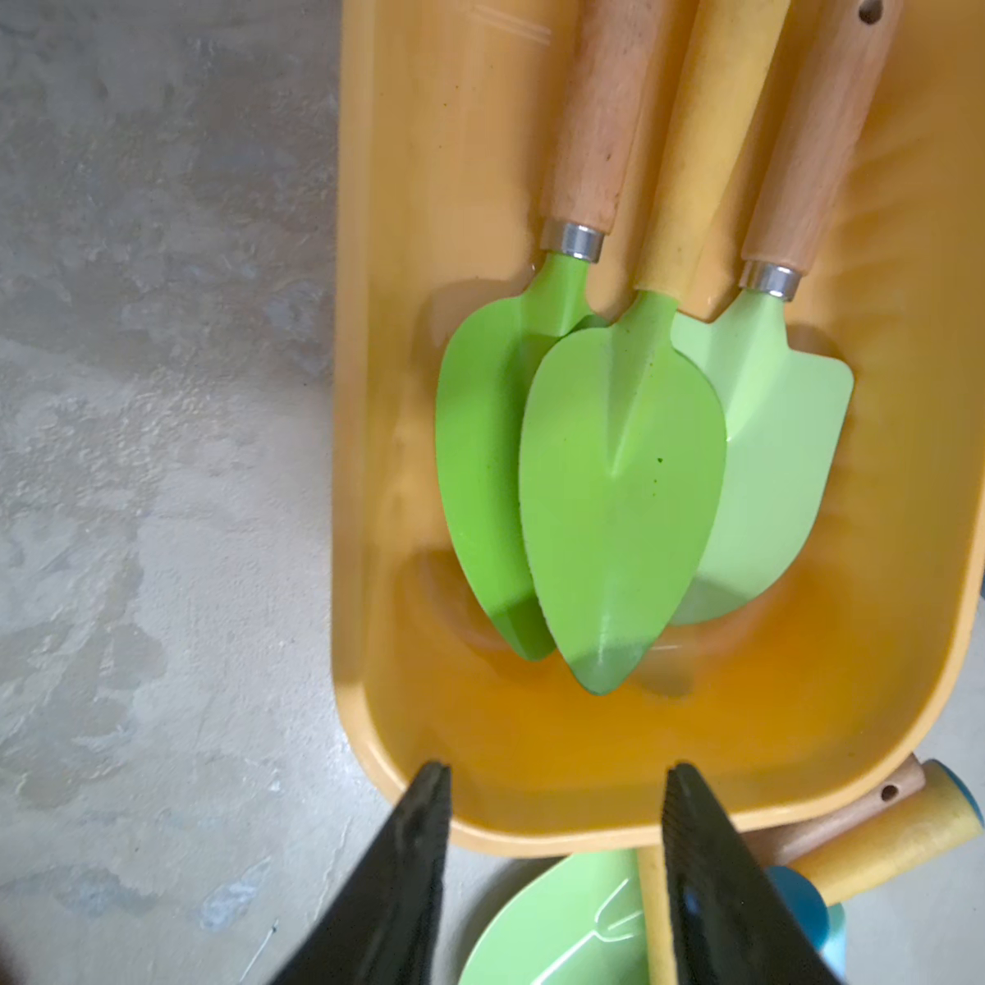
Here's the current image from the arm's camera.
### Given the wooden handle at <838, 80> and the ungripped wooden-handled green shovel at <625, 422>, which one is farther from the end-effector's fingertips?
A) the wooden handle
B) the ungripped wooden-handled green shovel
A

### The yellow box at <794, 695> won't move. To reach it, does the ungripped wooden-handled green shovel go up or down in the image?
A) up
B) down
B

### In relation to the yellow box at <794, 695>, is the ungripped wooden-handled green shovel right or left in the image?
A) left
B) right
A

